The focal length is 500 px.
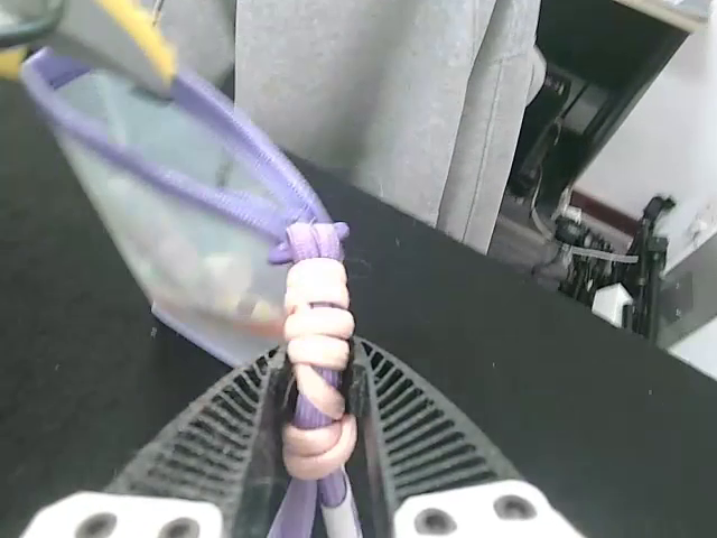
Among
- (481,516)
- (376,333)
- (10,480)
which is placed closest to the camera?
(481,516)

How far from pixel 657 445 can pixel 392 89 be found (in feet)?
1.576

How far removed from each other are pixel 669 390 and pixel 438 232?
0.777 feet

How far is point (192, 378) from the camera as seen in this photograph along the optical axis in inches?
13.23

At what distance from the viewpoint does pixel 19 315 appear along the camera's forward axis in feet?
1.136

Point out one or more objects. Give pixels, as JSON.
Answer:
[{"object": "braided pink-and-purple zip cord", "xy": [315, 315]}]

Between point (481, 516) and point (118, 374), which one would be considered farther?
point (118, 374)

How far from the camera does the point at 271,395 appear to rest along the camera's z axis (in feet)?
0.358

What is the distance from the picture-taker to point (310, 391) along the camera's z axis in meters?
0.121

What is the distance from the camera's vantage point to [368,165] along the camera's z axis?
0.693 metres

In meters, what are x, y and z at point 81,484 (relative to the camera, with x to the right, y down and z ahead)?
(-0.161, 0.121, 0.284)

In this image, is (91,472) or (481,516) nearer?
(481,516)

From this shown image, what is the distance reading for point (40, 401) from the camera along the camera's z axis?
30.9 cm

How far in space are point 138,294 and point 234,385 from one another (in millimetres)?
298

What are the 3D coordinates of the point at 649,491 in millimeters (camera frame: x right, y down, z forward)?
(198, 156, 356)

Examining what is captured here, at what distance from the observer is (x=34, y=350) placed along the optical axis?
13.02 inches

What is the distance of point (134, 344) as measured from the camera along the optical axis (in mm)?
346

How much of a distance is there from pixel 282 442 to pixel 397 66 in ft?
1.924
